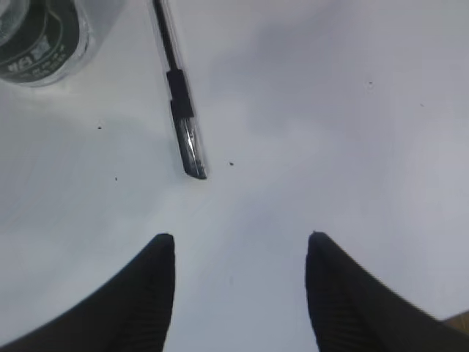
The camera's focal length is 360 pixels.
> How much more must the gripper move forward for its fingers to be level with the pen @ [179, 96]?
Something like 11.8 cm.
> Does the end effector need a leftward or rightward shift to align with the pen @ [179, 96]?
Looks like left.
